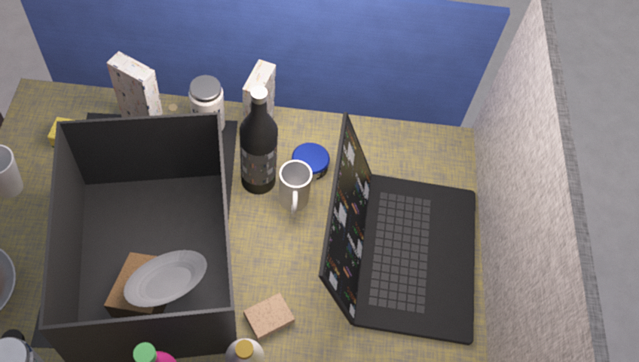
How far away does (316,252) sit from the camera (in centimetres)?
135.7

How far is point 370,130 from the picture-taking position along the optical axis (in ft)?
5.036

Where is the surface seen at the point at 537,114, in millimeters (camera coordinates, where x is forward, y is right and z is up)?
(1140, 380, 116)

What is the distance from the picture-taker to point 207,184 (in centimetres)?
141.6

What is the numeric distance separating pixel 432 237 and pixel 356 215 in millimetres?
184

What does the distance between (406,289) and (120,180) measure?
2.108ft

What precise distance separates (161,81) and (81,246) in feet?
1.867

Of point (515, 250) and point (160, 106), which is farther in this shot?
point (160, 106)

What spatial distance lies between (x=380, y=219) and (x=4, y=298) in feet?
2.481

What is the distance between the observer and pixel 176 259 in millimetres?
1237

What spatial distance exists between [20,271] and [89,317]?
17.6cm

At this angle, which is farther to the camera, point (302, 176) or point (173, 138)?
point (302, 176)

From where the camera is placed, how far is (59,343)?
1065 mm

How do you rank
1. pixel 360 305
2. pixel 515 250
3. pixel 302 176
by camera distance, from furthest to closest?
pixel 302 176
pixel 360 305
pixel 515 250

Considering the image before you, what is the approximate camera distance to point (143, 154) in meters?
1.325

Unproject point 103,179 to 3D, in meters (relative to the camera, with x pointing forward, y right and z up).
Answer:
(1.381, -0.456, 0.004)

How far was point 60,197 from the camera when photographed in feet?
3.854

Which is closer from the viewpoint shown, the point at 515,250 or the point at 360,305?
the point at 515,250

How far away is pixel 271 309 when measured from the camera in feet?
4.143

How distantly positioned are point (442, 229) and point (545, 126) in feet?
1.241

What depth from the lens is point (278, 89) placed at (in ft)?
5.603

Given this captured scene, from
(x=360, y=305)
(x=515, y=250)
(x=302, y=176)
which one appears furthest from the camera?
(x=302, y=176)

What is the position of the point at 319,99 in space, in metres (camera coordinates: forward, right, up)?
(1.729, 0.001, 0.216)
